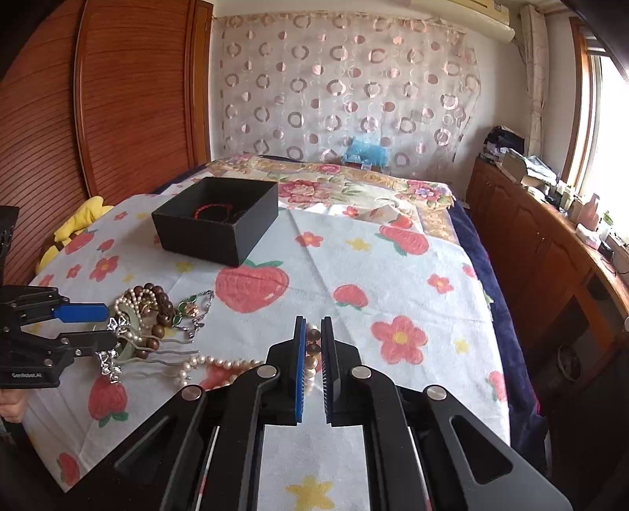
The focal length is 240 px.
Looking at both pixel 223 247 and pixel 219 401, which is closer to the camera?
pixel 219 401

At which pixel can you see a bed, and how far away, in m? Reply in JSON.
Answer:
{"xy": [393, 283], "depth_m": 0.259}

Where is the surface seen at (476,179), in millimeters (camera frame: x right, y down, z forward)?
(1396, -736, 1633)

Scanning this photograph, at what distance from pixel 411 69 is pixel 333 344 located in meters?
2.134

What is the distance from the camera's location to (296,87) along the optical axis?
1.622m

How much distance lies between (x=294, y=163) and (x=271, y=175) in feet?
0.661

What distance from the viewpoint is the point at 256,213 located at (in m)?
0.274

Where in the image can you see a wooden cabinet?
(543, 244)

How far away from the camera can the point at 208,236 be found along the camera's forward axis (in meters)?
0.243

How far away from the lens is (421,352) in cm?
19.2

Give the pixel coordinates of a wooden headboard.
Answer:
[118, 118]

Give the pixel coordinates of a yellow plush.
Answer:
(75, 228)

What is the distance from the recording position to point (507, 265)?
3.717 feet

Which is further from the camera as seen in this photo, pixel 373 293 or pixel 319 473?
pixel 373 293

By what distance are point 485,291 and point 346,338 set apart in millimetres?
697

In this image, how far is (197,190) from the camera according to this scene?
0.324m

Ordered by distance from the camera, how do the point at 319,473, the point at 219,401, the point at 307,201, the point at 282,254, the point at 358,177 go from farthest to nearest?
the point at 358,177 → the point at 307,201 → the point at 282,254 → the point at 319,473 → the point at 219,401

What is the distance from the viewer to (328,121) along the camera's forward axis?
5.837 feet

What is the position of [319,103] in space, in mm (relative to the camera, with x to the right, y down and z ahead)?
(46, -1338, 1692)

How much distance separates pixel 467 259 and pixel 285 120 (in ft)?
6.650

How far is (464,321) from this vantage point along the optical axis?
21.7 centimetres
